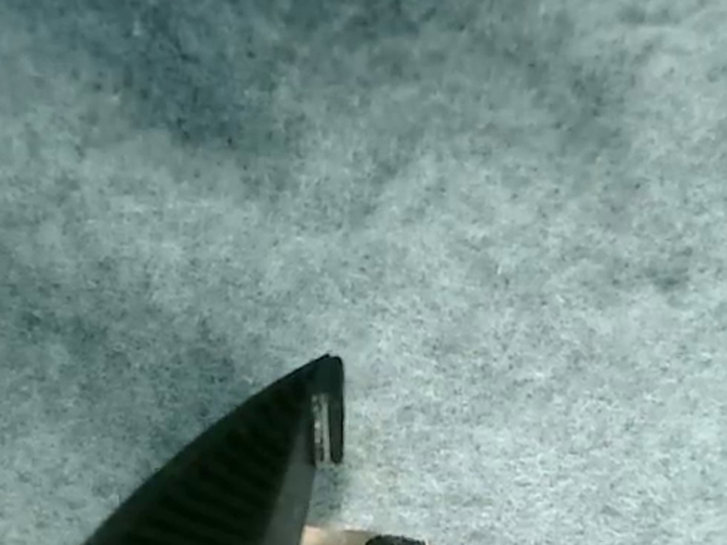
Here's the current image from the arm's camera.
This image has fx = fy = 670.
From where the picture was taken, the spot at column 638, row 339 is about 17 centimetres away.
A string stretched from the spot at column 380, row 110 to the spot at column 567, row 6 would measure 4 centimetres.
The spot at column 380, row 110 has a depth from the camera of 14 centimetres.
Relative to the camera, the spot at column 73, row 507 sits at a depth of 19 centimetres.
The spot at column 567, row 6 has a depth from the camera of 13 centimetres.
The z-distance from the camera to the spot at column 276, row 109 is 14 centimetres.
